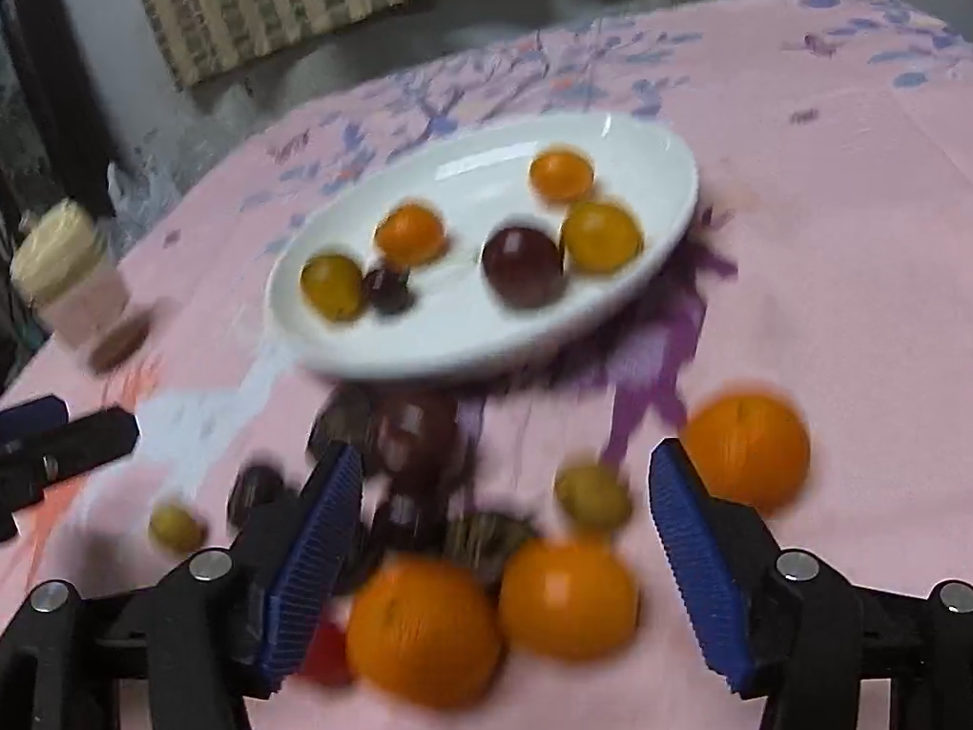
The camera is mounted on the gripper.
With view-space z negative in front of the camera, would the smooth orange fruit at column 421, row 636 or the yellow-orange tomato at column 410, row 239 have a z of smaller magnitude? Answer the yellow-orange tomato at column 410, row 239 or the smooth orange fruit at column 421, row 636.
the smooth orange fruit

Is the claim 'the yellow-orange tomato at column 410, row 239 is nearer the camera than the smooth orange fruit at column 421, row 636' false?
yes

A hand reaching in from which edge of the photo is more likely to knock the pink deer-print cloth at column 898, row 200, left or right?
right

From the middle of the image, which direction, right or left, should a sideways sweep go so that it meets the pink deer-print cloth at column 898, row 200 on its way to the border?
right

